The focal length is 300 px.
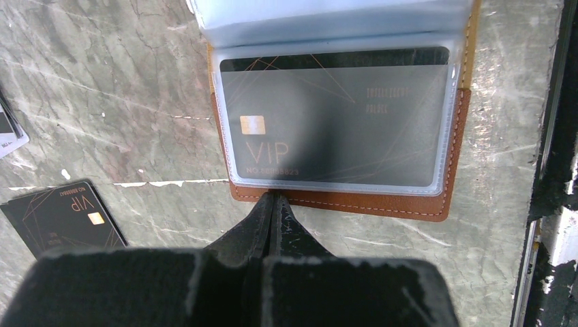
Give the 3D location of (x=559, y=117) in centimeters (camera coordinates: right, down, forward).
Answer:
(10.1, -1.8, 10.9)

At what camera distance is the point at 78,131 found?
6.75 inches

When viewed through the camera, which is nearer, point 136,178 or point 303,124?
point 303,124

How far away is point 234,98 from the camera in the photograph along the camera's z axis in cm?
12.4

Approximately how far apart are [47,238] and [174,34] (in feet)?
0.637

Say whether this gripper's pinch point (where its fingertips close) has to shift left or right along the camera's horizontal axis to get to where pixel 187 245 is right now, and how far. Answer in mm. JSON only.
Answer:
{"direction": "left", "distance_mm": 59}

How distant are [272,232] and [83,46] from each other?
0.456ft

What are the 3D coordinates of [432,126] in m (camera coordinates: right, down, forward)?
(0.054, -0.014, 0.109)

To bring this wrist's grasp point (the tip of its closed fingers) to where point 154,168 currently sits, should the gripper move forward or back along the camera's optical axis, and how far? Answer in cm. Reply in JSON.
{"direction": "forward", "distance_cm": 1.9}

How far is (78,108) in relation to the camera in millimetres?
164

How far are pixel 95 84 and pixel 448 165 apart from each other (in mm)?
175

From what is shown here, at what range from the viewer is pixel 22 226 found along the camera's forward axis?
22.2 centimetres

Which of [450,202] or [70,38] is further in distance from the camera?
[70,38]

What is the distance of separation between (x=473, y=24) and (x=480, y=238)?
94 millimetres

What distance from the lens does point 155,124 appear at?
0.155 m

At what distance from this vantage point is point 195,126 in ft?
0.491

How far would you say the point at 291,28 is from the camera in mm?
108

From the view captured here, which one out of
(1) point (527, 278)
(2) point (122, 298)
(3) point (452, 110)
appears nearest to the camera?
(2) point (122, 298)

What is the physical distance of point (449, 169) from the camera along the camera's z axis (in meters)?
0.118

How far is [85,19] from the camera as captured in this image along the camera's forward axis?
0.141 meters

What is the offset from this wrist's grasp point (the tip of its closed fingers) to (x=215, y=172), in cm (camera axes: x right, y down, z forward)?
(-3.3, -1.4, 0.9)

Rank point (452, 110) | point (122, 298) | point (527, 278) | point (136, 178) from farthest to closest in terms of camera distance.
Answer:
point (136, 178) → point (527, 278) → point (452, 110) → point (122, 298)

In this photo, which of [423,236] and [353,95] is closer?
[353,95]

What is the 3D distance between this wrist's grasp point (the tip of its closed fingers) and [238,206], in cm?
2.6

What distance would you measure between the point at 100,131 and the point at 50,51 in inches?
1.84

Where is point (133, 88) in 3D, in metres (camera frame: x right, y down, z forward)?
(-0.079, -0.039, 0.150)

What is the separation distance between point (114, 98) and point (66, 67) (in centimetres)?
3.1
